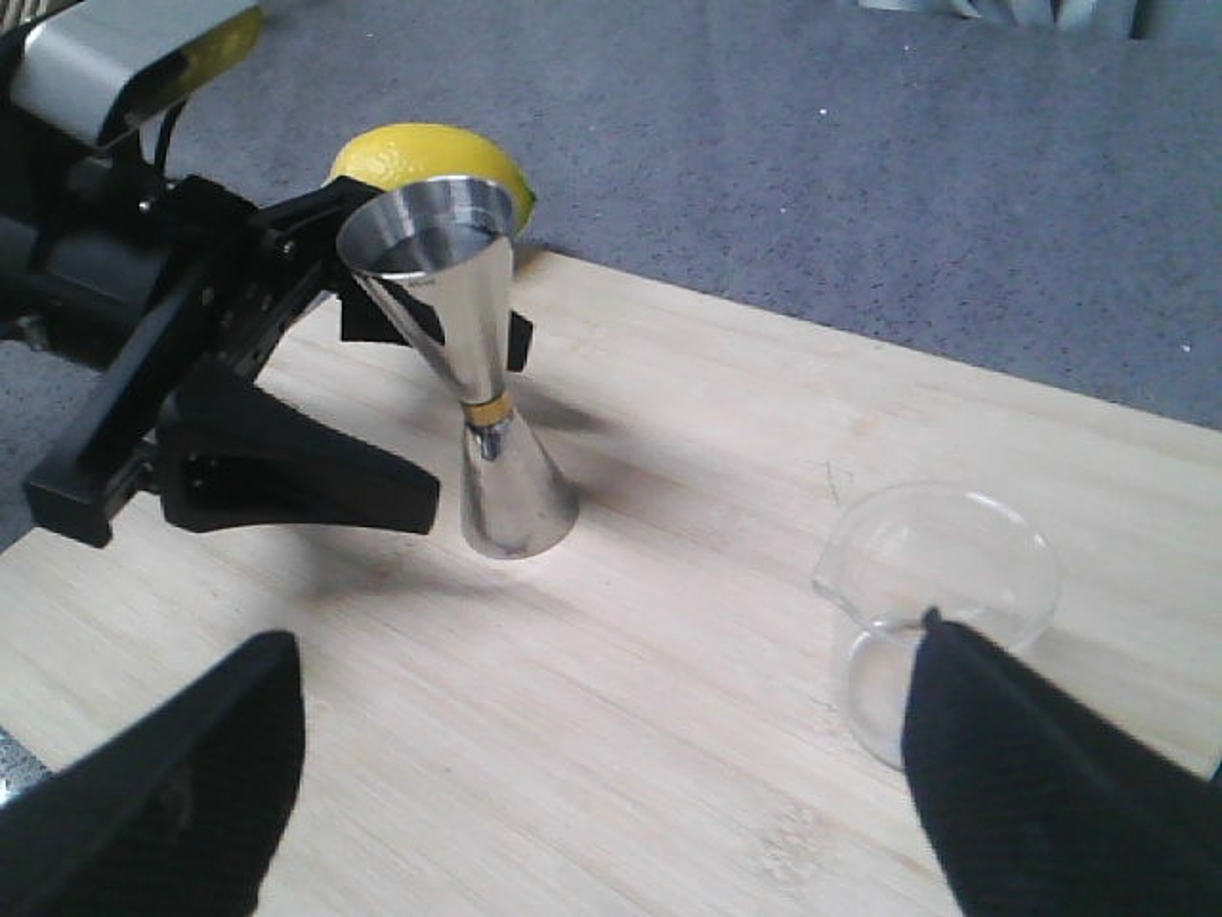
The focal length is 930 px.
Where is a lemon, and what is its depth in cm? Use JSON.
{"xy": [388, 157], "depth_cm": 38.4}
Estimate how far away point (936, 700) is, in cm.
11.1
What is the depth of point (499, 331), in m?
0.257
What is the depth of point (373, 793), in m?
0.256
